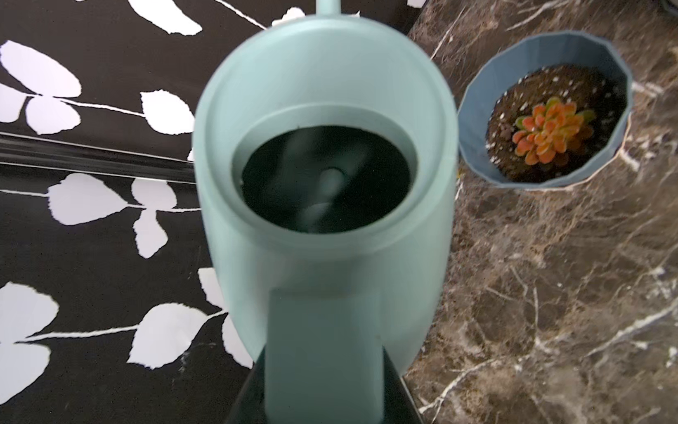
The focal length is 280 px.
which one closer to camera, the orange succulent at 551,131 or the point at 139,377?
The orange succulent at 551,131
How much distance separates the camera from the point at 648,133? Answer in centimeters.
29.6 cm
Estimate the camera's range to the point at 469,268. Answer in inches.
16.9 in
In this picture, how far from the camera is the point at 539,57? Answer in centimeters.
28.9 cm
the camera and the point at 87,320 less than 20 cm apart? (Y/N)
N
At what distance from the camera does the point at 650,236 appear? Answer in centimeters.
29.5 cm
